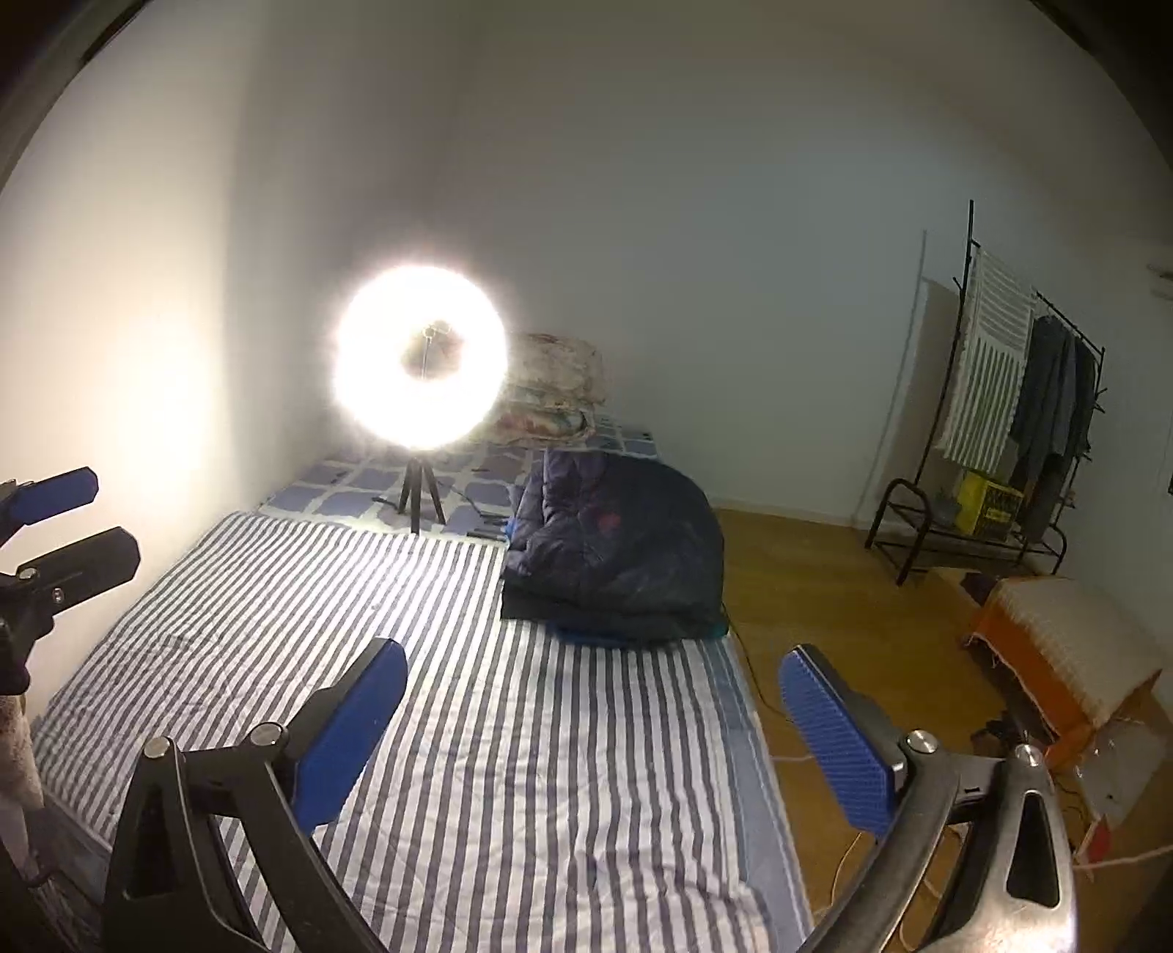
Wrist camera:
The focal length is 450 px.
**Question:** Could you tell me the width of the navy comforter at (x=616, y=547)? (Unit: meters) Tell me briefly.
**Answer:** The real width of the navy comforter at (x=616, y=547) is roughly 0.277m.

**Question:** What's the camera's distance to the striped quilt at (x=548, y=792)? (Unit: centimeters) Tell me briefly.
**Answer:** Measured from the camera, the striped quilt at (x=548, y=792) is 37.8cm away.

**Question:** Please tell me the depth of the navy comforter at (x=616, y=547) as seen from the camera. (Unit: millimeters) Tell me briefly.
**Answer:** Along the camera's viewing axis, the navy comforter at (x=616, y=547) is 563mm out.

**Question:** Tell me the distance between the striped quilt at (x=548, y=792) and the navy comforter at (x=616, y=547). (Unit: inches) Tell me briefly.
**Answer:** The straight-line distance between the striped quilt at (x=548, y=792) and the navy comforter at (x=616, y=547) is 11.9in.

